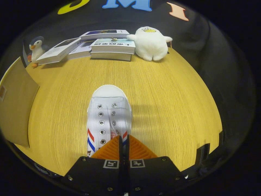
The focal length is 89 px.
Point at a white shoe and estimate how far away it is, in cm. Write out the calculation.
Position in the image: (108, 114)
Opposite edges: (86, 120), (131, 120)
Size in pixels = 131 - 86 = 45 px
Real size ≈ 7.9 cm
Depth = focal length · real size / size in pixels = 89 · 7.9 / 45 = 15.6 cm
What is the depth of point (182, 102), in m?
0.23
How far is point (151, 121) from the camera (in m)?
0.20
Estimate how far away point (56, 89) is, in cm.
23.0
